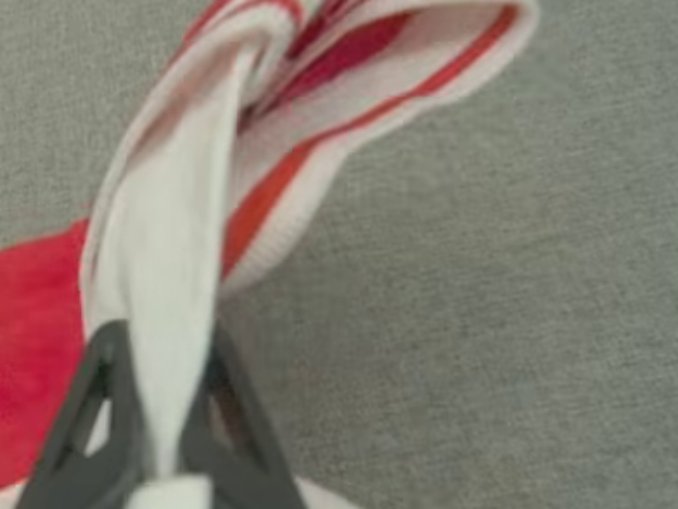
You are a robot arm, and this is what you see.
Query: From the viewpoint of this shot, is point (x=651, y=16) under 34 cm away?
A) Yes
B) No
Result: A
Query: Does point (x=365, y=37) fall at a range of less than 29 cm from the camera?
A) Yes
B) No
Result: A
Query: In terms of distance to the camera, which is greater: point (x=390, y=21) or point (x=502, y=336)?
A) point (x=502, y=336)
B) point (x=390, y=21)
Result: A
